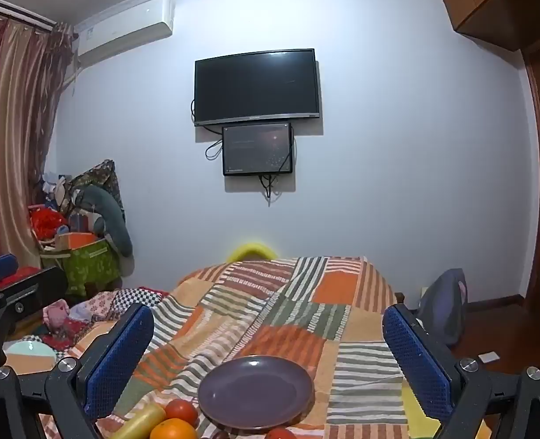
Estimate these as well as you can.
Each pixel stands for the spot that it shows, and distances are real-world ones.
the point at column 447, row 125 to the point at column 180, row 313 straight line - 5.7 ft
farther of the point at column 335, row 150 and the point at column 180, row 313 - The point at column 335, row 150
how much farther the point at column 447, row 125 is than the point at column 129, row 406 - 3.4 ft
the point at column 185, row 191 camera distance - 5.3 ft
